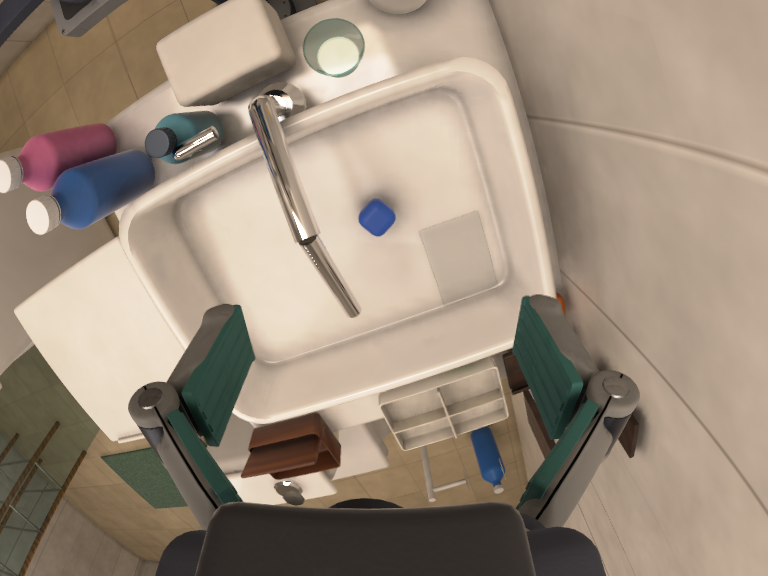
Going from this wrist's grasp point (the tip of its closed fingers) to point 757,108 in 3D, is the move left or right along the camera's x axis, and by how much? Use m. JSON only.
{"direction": "right", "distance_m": 0.206}

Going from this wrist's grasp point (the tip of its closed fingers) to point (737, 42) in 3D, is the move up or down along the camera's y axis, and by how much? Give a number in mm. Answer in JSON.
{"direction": "up", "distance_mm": 147}

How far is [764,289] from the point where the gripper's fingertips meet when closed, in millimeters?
248

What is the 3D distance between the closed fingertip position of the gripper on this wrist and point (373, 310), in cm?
45.2

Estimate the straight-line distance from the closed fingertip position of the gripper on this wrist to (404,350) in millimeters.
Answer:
416

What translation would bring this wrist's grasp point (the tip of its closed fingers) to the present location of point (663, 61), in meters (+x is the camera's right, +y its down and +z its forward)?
(0.193, -0.169, 0.053)

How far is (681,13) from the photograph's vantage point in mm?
148

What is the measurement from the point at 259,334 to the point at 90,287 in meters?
0.365

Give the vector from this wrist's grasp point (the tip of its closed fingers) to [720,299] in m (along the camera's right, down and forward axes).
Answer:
(0.254, -0.005, 0.083)

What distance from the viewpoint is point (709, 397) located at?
25.4 centimetres

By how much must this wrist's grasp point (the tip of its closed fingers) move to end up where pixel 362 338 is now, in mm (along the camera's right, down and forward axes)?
(-32, 64, 466)

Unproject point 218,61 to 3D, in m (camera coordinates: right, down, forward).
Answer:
(-0.173, -0.236, 0.336)

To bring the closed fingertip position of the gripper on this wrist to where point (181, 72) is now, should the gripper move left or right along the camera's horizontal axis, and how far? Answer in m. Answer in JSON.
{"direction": "left", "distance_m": 0.216}

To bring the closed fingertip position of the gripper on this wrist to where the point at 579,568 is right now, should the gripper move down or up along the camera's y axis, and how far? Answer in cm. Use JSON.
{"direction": "down", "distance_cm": 2.6}

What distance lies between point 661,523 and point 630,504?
0.403 ft

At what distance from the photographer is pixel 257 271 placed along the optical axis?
54.9cm

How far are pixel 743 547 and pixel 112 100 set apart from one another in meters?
1.892

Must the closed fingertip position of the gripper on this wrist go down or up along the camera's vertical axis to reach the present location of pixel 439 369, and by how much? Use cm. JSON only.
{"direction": "down", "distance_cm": 9.2}

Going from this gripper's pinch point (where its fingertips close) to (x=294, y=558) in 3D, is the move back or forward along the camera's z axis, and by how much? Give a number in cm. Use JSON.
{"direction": "back", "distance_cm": 10.8}

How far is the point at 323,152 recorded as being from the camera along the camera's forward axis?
48.0 centimetres
